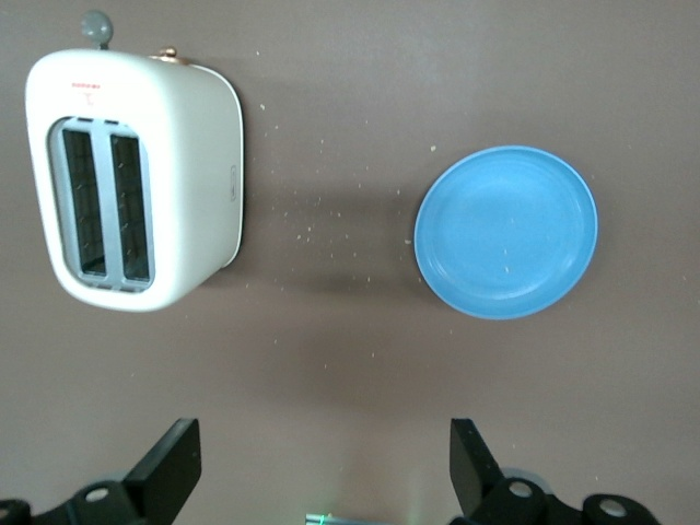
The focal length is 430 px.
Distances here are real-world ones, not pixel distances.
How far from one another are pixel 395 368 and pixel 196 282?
0.284 m

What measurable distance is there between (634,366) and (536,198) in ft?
0.855

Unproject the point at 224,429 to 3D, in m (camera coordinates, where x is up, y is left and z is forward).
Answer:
(-0.245, 0.194, 0.635)

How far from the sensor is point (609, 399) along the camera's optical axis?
0.549 meters

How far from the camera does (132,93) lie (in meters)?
0.325

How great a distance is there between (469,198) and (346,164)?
14.5 centimetres

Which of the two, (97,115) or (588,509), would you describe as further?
(97,115)

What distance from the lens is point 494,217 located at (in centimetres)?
48.2

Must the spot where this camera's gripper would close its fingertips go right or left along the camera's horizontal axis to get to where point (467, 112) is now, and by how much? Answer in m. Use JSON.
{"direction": "right", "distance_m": 0.133}

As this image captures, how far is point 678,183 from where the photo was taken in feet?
1.491

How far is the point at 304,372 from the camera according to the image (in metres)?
0.586

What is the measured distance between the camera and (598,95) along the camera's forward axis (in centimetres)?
43.5

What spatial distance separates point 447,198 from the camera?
0.477 metres

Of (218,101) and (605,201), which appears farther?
(605,201)

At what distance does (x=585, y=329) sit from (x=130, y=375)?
630 millimetres

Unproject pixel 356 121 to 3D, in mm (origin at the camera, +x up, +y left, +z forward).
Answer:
(161, -2, 469)

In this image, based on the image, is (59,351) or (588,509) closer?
(588,509)

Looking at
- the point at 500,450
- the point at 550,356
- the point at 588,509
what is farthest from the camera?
the point at 500,450

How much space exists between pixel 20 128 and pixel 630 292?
763 millimetres

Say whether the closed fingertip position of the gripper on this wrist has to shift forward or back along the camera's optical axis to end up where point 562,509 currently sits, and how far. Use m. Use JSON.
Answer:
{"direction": "back", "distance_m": 0.061}

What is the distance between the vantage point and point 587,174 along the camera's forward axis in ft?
1.514

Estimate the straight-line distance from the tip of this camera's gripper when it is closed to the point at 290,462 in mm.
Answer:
540

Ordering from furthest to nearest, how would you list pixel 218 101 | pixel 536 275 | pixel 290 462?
pixel 290 462 > pixel 536 275 > pixel 218 101

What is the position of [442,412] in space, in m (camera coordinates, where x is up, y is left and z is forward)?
(-0.202, -0.122, 0.584)

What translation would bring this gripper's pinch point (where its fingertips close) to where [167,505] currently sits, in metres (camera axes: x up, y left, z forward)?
(-0.009, 0.045, -0.039)

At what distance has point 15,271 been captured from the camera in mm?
582

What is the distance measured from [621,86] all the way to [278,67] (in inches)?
14.14
